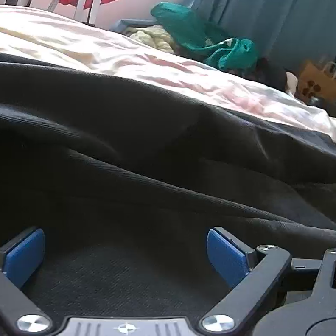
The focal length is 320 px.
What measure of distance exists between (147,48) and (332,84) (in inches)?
59.06

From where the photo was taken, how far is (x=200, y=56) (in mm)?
1529

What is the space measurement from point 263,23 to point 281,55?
0.246 m

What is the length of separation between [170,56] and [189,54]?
88.9 cm

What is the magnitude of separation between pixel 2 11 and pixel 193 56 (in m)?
1.115

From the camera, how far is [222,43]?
1.484 meters

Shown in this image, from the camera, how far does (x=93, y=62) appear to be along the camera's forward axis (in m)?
0.531

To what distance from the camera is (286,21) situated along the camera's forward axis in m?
1.783

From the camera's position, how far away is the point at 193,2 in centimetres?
164.2

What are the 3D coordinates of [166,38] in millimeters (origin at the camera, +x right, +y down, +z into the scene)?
(6, -659, 1528)

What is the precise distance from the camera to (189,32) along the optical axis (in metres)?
1.562

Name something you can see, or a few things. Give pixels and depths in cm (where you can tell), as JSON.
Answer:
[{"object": "bed", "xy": [81, 42], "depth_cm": 56.6}, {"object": "paper bag", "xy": [319, 83], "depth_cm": 174.5}, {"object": "large black garment", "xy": [38, 165]}]

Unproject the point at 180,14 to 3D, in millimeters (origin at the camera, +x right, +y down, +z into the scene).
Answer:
(83, -805, 1542)

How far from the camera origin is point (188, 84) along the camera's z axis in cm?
60.1

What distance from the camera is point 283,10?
173.5cm
